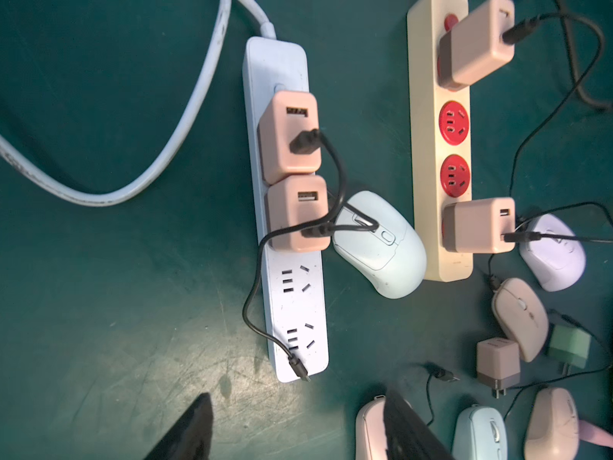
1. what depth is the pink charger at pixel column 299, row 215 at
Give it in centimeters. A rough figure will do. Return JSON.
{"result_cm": 14}
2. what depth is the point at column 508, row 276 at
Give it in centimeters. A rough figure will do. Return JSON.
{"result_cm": 32}
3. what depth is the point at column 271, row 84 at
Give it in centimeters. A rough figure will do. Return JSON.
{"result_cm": 18}
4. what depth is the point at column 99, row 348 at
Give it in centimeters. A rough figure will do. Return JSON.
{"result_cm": 16}
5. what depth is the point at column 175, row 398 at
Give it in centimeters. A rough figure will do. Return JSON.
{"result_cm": 18}
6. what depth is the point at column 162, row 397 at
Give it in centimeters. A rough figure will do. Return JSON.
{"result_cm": 17}
